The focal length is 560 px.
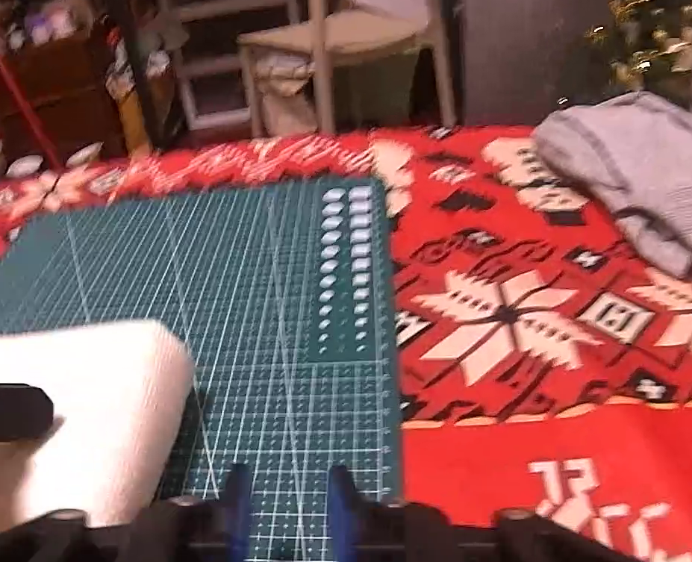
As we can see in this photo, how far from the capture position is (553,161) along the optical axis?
15.29 inches

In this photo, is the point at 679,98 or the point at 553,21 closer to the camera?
the point at 679,98

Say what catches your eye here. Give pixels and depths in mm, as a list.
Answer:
- green cutting mat (235,299): 308 mm
- red patterned blanket (608,374): 239 mm
- white folded cloth (71,404): 189 mm
- crumpled grey garment (675,187): 307 mm

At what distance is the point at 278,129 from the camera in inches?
67.06

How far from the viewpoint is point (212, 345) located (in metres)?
0.28

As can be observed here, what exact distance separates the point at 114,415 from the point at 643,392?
0.753ft

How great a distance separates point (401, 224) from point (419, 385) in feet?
0.46

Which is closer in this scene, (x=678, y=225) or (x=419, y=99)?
(x=678, y=225)

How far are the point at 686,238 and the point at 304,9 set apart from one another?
1.75m

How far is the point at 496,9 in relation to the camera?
1.42m

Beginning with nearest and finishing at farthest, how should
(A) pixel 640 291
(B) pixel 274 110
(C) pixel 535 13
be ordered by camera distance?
1. (A) pixel 640 291
2. (C) pixel 535 13
3. (B) pixel 274 110

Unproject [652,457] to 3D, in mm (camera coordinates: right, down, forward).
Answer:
(132, 70, 201)

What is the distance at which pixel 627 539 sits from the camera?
174mm

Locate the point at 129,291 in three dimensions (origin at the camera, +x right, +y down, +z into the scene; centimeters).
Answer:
(-13.4, 0.5, 32.5)

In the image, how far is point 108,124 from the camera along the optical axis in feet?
5.47

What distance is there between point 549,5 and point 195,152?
4.482ft

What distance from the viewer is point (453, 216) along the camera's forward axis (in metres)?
0.36

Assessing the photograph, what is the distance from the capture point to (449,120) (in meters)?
1.26
